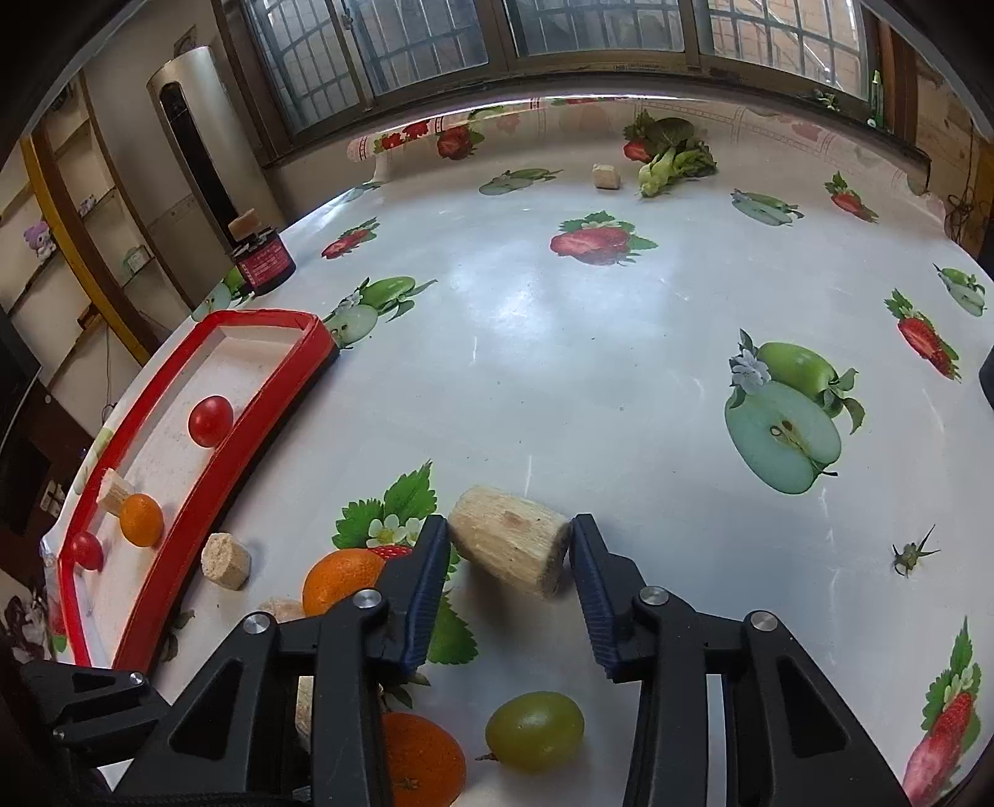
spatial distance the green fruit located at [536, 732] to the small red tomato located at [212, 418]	22.7cm
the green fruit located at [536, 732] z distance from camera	7.5cm
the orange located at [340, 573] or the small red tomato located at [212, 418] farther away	the small red tomato
